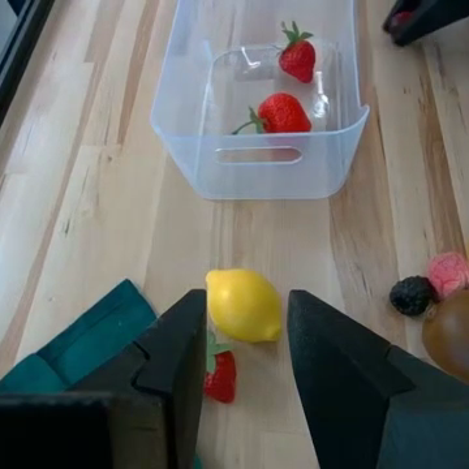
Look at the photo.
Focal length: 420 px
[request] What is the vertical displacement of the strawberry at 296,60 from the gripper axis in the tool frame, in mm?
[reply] up: 76
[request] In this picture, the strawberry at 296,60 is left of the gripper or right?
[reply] right
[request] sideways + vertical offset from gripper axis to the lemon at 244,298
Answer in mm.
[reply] right: 6 and down: 69
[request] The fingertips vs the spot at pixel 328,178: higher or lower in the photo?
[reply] lower
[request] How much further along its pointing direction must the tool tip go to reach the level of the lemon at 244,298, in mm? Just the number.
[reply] 137
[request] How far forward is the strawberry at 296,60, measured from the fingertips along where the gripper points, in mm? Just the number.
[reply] 299
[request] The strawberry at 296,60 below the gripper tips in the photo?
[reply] no
